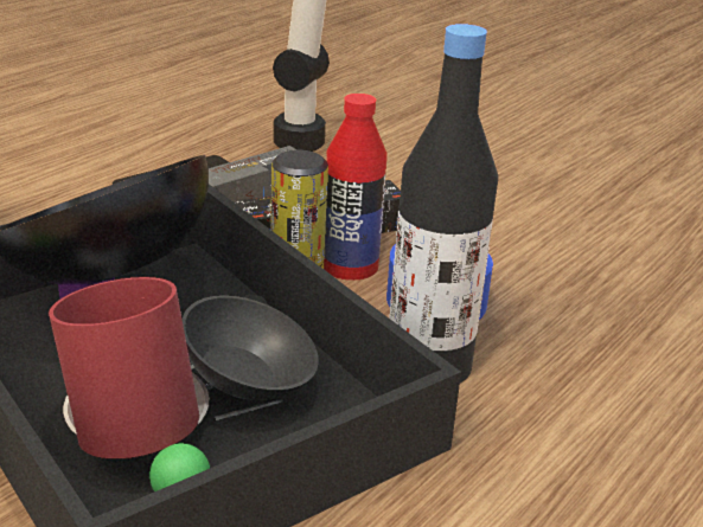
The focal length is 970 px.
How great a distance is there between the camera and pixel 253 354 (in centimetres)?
82.5

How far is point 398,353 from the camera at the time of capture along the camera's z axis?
774mm

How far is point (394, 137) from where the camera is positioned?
1.310 meters

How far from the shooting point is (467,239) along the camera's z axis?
0.766m

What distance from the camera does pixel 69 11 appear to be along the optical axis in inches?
69.09

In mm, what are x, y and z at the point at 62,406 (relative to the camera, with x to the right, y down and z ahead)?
(-234, 116, 781)

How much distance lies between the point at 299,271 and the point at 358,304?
85 mm

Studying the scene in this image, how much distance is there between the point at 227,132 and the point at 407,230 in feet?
1.911

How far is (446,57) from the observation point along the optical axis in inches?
28.43

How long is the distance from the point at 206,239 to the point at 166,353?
338 mm

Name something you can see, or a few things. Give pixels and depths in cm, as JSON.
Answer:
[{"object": "bowl", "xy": [107, 226], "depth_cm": 74.0}, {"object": "mug", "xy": [126, 366], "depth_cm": 66.0}, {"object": "bottle", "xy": [355, 193], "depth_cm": 93.4}]

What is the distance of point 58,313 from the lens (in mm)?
697

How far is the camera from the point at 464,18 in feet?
6.003

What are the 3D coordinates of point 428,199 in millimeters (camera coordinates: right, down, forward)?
(59, -49, 750)
